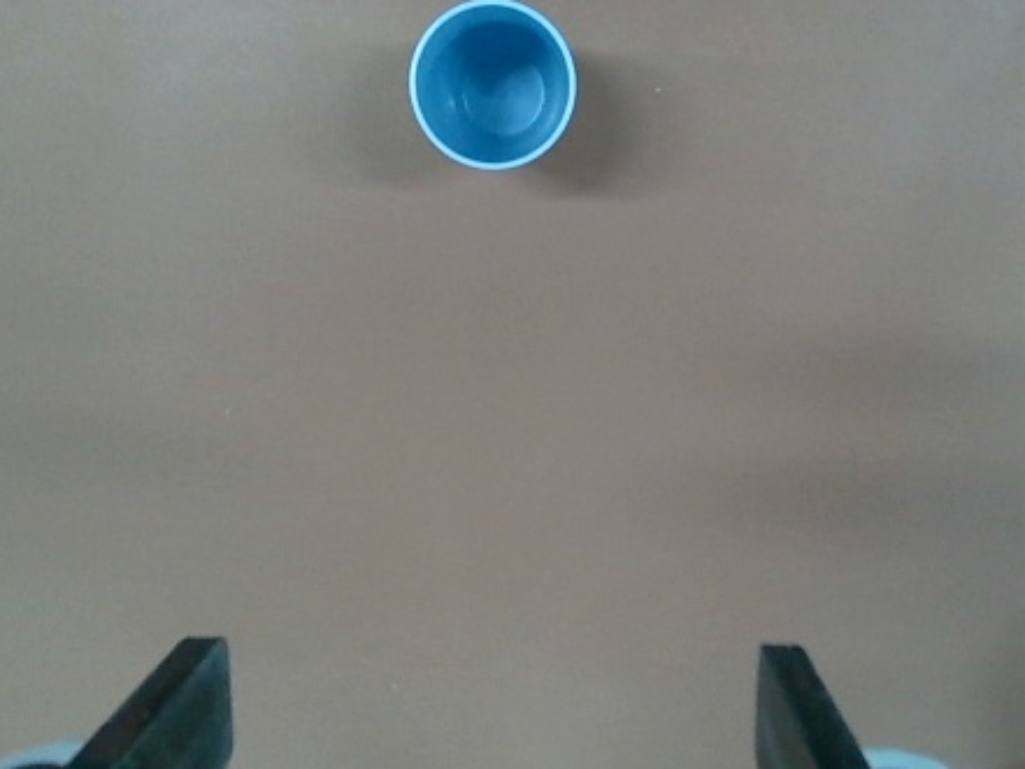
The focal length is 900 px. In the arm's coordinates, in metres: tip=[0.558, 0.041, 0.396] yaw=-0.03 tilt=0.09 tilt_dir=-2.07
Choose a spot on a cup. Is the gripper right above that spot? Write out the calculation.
Cup: pixel (491, 66)
Spot straight below the gripper: (562, 310)
Gap right in the image ≈ -0.039 m
Gap up in the image ≈ 0.145 m
Image right, in the arm's axes = (cos(yaw), sin(yaw)) = (cos(-0.03), sin(-0.03)) = (1.000, -0.030)
Image up, in the arm's axes = (-sin(yaw), cos(yaw)) = (0.030, 1.000)
Move = gap right × image right + gap up × image up = -0.039 × (1.000, -0.030) + 0.145 × (0.030, 1.000) = (-0.035, 0.146) m
Target = tip + move = (0.558, 0.041) + (-0.035, 0.146) = (0.523, 0.187) m
Distance to move = √((-0.035)² + 0.146²) = 0.150 m
Lined up (within 0.02 m)? 0.150 ≥ 0.02, so no
